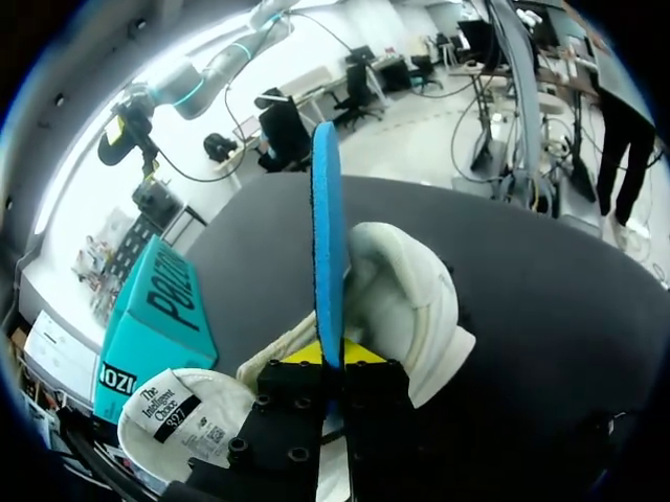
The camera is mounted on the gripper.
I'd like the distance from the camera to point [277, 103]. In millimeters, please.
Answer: approximately 1566 millimetres
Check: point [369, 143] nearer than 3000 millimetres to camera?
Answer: yep
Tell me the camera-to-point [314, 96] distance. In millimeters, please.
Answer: approximately 2378 millimetres
